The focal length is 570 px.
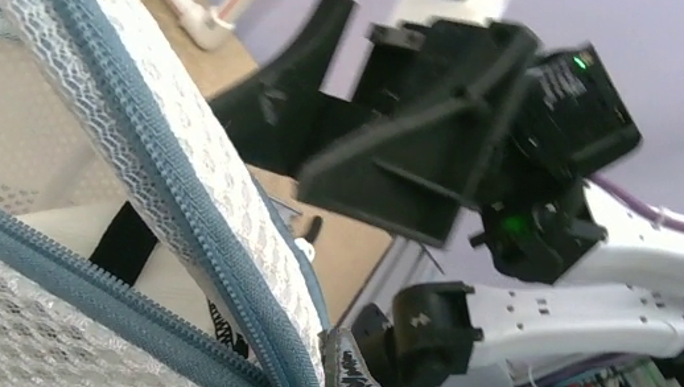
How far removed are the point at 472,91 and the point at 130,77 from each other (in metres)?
0.173

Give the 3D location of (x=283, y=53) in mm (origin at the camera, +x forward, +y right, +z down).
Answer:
(303, -30, -72)

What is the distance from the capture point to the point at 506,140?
0.333 metres

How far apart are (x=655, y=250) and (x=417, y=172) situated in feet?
0.831

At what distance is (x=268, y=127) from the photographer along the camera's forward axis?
290 mm

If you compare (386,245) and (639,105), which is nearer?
(639,105)

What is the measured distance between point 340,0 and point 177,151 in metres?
0.245

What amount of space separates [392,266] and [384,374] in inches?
9.41

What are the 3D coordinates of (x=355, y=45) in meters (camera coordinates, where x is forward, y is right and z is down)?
(0.760, 0.018, -0.191)

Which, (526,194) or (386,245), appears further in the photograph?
(386,245)

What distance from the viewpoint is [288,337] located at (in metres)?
0.091

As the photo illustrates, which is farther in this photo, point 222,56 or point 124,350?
point 222,56

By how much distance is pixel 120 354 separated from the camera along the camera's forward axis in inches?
3.56

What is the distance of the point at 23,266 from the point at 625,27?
67.6 centimetres

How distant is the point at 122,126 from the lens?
0.278 ft

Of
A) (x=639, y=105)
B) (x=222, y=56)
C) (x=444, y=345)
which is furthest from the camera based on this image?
(x=222, y=56)

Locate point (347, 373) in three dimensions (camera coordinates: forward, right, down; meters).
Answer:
(0.107, 0.001, 0.035)

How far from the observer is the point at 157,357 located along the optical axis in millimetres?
90

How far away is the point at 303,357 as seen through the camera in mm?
92

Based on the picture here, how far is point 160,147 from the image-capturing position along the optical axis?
0.283 ft

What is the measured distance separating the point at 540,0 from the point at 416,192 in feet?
1.651

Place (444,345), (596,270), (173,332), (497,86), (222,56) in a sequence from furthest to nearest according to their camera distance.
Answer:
(222,56), (444,345), (596,270), (497,86), (173,332)

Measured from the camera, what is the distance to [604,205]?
39.4 cm
